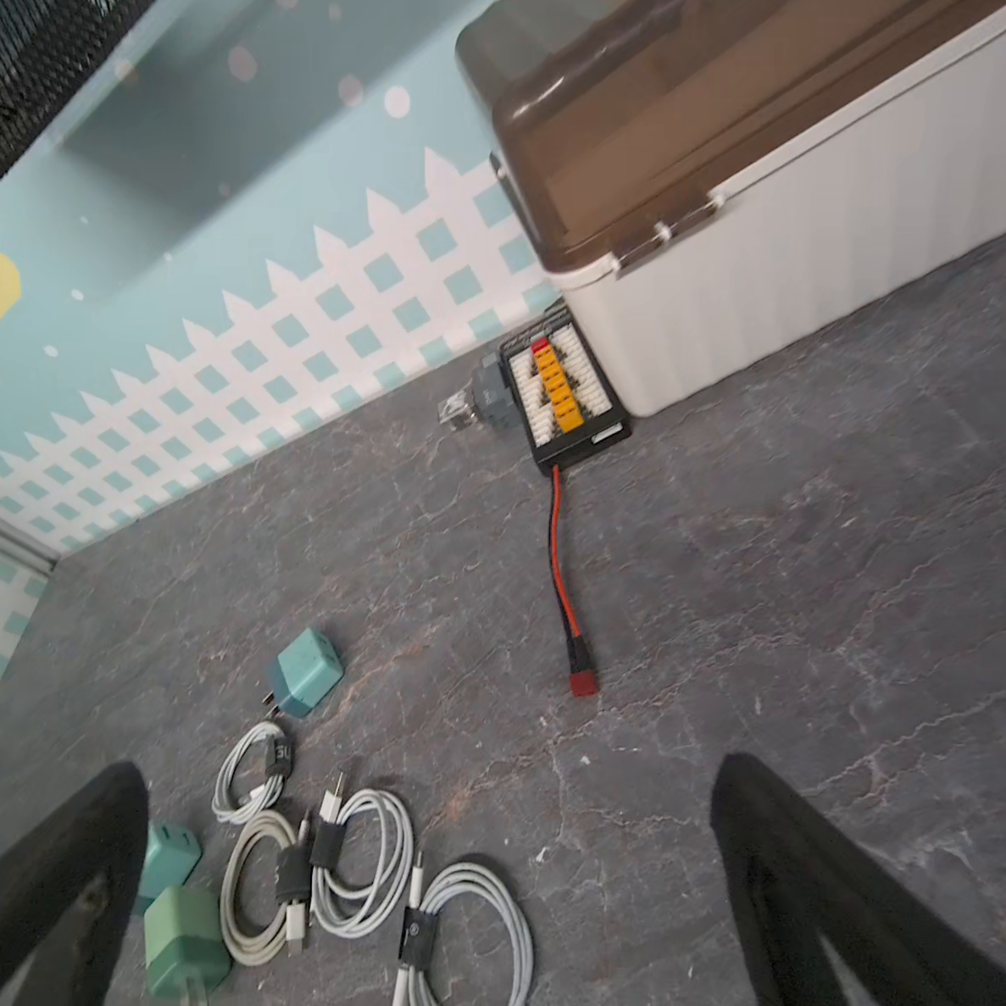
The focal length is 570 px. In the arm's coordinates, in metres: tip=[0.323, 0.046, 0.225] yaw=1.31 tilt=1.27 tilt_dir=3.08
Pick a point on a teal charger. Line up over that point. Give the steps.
Teal charger: at (304, 673)
Going straight down, the gripper lands at: (719, 954)
Error right in the image ≈ -0.222 m
Error up in the image ≈ 0.154 m
Image right, in the arm's axes = (cos(yaw), sin(yaw)) = (cos(1.31), sin(1.31)) = (0.258, 0.966)
Image up, in the arm's axes = (-sin(yaw), cos(yaw)) = (-0.966, 0.258)
Move = error right × image right + error up × image up = -0.222 × (0.258, 0.966) + 0.154 × (-0.966, 0.258) = (-0.206, -0.175) m
Goal = tip + move = (0.323, 0.046) + (-0.206, -0.175) = (0.117, -0.129) m
Length of the move = √((-0.206)² + (-0.175)²) = 0.270 m
Lined up before the move (within 0.02 m)? 0.270 ≥ 0.02, so no
